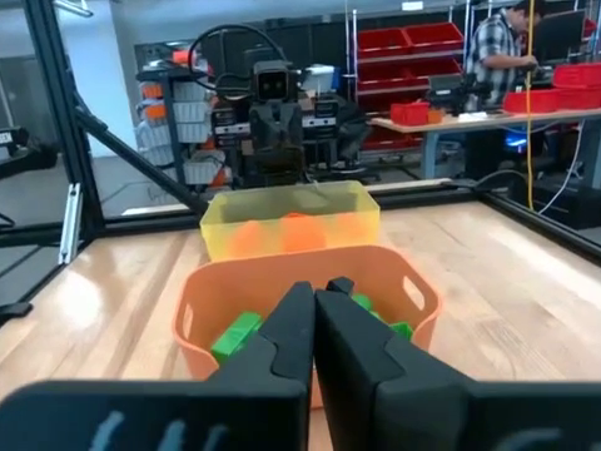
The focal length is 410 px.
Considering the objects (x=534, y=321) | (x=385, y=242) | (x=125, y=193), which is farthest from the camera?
(x=125, y=193)

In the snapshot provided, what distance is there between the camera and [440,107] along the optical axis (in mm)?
2709

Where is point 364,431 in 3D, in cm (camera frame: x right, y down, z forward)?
(1.0, 3.2, 6.4)

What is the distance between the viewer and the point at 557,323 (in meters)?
0.405

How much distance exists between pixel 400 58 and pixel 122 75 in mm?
2818

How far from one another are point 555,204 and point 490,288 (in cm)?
282.2

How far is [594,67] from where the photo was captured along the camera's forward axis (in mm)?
2544

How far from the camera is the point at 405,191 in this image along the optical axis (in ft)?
2.648

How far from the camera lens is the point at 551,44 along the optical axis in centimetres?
370.7

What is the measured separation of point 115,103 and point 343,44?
2.438 metres

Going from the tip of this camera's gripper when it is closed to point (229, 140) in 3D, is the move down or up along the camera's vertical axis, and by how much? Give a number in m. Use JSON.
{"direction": "up", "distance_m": 0.141}

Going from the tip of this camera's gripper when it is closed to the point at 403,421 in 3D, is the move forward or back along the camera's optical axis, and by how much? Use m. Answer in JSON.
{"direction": "back", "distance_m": 0.060}

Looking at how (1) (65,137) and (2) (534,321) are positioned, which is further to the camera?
(1) (65,137)

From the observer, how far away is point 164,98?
2691mm

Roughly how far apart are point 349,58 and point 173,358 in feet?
12.609

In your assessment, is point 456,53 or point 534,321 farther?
point 456,53

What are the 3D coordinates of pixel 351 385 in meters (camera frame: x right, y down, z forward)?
(0.008, 0.027, 0.070)

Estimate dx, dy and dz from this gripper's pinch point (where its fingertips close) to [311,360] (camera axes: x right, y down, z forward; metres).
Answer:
(0.000, 0.003, -0.043)

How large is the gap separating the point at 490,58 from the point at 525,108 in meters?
0.384

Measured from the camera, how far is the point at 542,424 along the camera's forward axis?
0.120 ft

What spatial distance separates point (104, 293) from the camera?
1.685 feet

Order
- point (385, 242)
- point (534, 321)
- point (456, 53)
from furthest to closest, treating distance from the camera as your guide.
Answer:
1. point (456, 53)
2. point (385, 242)
3. point (534, 321)

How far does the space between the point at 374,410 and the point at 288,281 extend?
0.329m

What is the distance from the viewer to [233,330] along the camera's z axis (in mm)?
359

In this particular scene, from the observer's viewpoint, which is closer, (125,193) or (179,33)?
(125,193)

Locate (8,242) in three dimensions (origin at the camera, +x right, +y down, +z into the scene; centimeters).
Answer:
(-56.6, 3.3, 73.7)

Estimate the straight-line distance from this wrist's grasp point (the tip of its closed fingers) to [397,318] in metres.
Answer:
0.293
